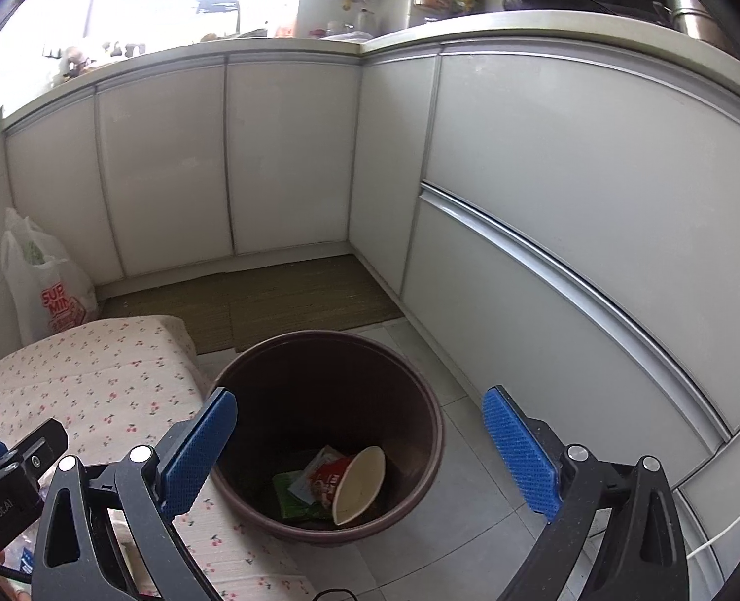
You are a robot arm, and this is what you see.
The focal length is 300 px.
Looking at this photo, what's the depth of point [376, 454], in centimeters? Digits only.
42.9
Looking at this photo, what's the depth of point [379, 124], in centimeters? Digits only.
72.0
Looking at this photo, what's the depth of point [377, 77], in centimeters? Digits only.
66.5
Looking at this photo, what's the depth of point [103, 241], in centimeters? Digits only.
65.8
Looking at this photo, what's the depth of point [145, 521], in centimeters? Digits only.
3.8
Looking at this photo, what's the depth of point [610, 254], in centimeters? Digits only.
28.1
